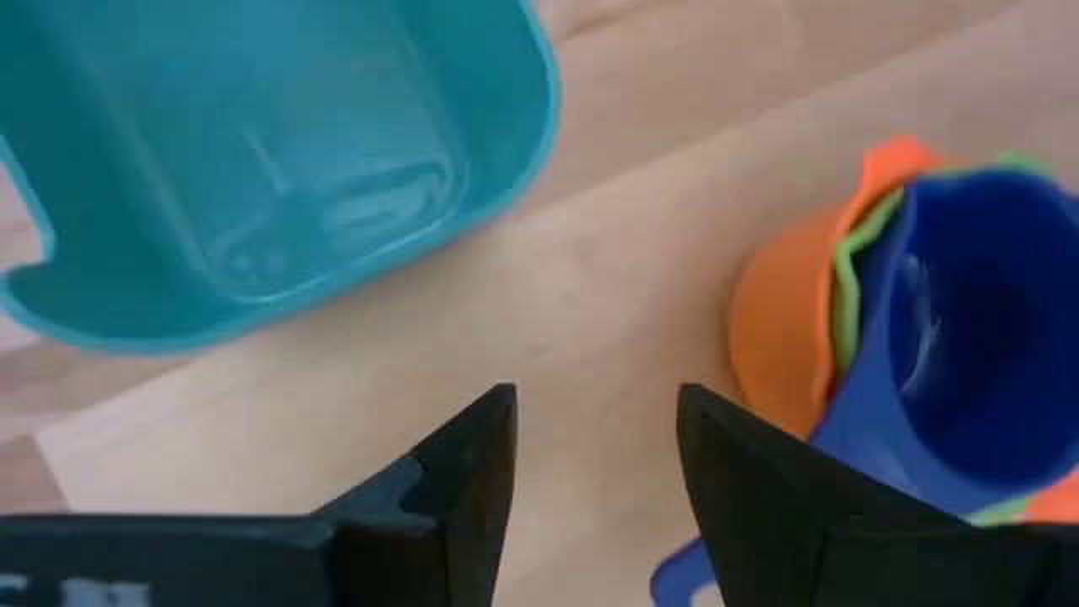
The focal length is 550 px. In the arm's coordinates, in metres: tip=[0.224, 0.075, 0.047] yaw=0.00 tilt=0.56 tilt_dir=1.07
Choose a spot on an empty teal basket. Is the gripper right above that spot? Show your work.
Empty teal basket: pixel (270, 161)
Spot straight below the gripper: (524, 399)
Offset right in the image ≈ -0.074 m
Offset up in the image ≈ 0.066 m
Image right, in the arm's axes = (cos(yaw), sin(yaw)) = (cos(0.00), sin(0.00)) = (1.000, 0.000)
Image up, in the arm's axes = (-sin(yaw), cos(yaw)) = (0.000, 1.000)
Move = offset right × image right + offset up × image up = -0.074 × (1.000, 0.000) + 0.066 × (0.000, 1.000) = (-0.074, 0.066) m
New position = tip + move = (0.224, 0.075) + (-0.074, 0.066) = (0.150, 0.141) m
Length of the move = √((-0.074)² + 0.066²) = 0.099 m
Lined up (within 0.02 m)? 0.099 ≥ 0.02, so no
